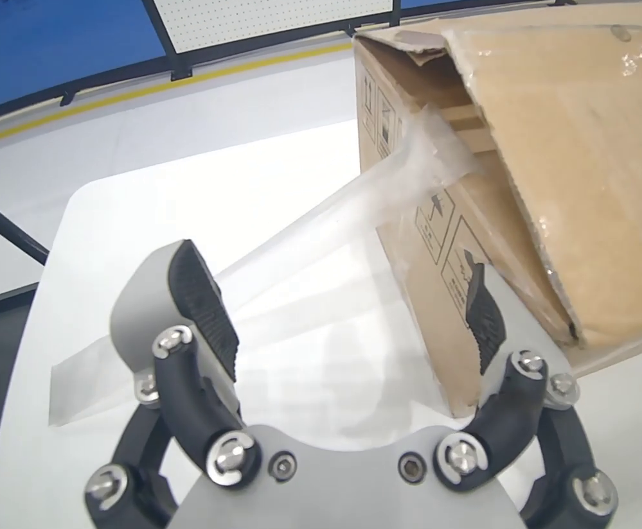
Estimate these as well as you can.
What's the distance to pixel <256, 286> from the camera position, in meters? 0.181 meters.
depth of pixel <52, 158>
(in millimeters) 1584 millimeters.
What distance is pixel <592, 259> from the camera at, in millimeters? 85 millimeters.
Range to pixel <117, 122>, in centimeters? 171.3 centimeters.
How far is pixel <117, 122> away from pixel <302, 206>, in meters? 1.898 meters.
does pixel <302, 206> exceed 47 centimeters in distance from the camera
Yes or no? No.
